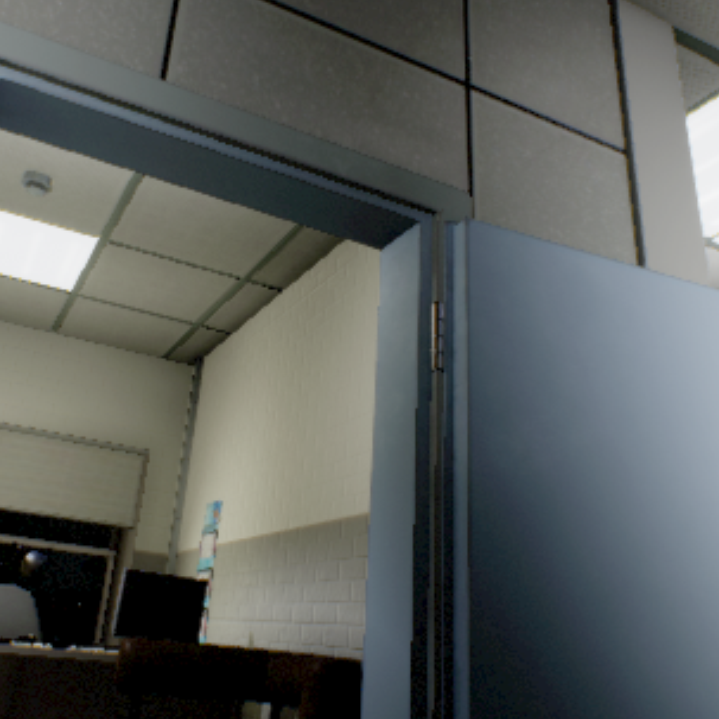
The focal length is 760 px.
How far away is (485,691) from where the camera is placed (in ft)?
5.37

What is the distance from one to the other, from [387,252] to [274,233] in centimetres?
253

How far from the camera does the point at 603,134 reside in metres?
2.60

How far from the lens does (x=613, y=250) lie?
245 cm

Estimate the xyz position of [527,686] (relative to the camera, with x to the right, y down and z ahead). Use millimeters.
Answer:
(341, 679, 1683)

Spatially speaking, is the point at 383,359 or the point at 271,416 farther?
the point at 271,416

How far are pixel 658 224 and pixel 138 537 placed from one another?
5.08m

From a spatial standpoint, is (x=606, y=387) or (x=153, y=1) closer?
(x=153, y=1)

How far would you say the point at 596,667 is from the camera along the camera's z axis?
1771 mm

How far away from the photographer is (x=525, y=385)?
193 centimetres

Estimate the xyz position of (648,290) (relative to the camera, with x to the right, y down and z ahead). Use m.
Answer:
(0.79, -0.20, 2.22)

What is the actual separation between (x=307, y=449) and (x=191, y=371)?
9.34ft

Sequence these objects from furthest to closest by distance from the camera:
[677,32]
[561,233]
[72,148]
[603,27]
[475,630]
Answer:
[677,32]
[603,27]
[561,233]
[72,148]
[475,630]

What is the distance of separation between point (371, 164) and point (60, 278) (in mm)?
4000

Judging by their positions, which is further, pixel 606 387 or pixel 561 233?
pixel 561 233

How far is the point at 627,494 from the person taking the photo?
1958mm

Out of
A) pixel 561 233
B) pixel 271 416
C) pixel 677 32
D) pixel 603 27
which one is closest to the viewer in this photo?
pixel 561 233

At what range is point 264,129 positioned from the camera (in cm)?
185

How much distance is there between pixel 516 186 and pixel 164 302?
12.7 ft

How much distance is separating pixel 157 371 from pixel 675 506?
5.46 meters

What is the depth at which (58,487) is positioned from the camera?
602cm

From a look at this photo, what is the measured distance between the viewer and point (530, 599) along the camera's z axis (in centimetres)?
175

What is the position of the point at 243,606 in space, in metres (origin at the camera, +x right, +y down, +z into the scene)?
(-0.74, 1.51, 4.74)
